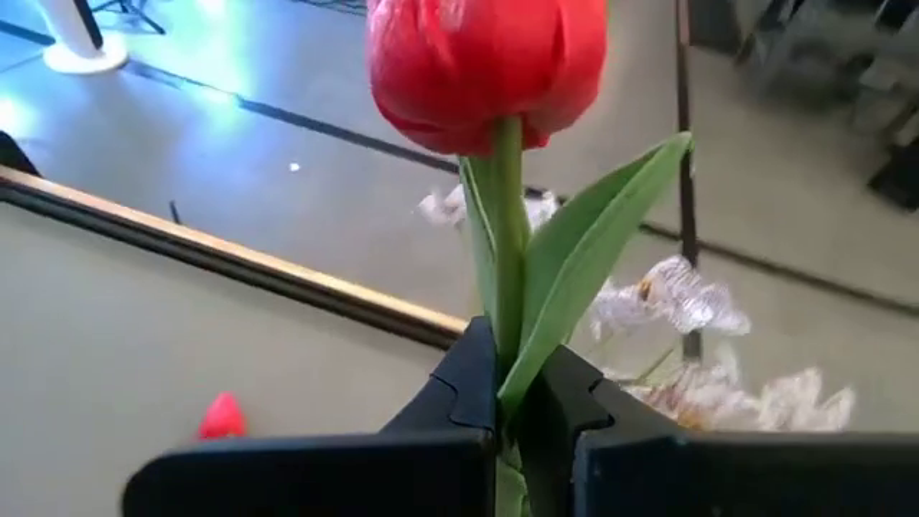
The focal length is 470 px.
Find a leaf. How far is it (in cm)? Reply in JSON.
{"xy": [576, 246], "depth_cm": 8.4}
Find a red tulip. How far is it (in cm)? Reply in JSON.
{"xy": [480, 62], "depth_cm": 7.2}
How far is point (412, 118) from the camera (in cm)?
8.0
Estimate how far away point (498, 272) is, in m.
0.088
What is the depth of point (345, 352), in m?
0.451
